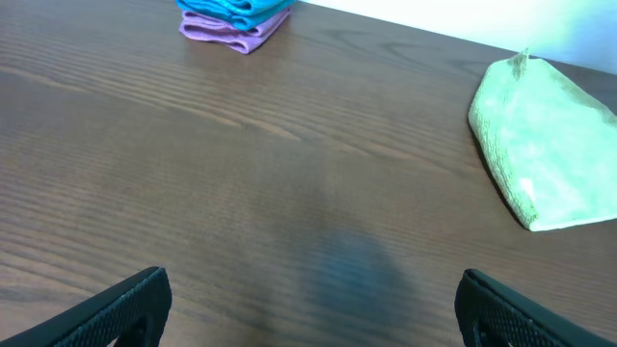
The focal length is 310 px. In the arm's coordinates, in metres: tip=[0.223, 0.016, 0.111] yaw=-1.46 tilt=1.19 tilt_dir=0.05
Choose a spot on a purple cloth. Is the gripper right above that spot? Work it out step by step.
Purple cloth: pixel (202, 28)
Spot straight below the gripper: below the image
Offset right in the image ≈ -0.127 m
Offset up in the image ≈ 0.373 m
Image right, in the arm's axes = (cos(yaw), sin(yaw)) = (cos(-1.46), sin(-1.46)) = (0.111, -0.994)
Image up, in the arm's axes = (-sin(yaw), cos(yaw)) = (0.994, 0.111)
Move = offset right * image right + offset up * image up = -0.127 * (0.111, -0.994) + 0.373 * (0.994, 0.111) = (0.357, 0.168) m
Target = tip + move = (0.223, 0.016) + (0.357, 0.168) = (0.580, 0.184) m
Length of the move = sqrt(0.357^2 + 0.168^2) = 0.395 m
Lined up (within 0.02 m)? 0.395 >= 0.02, so no
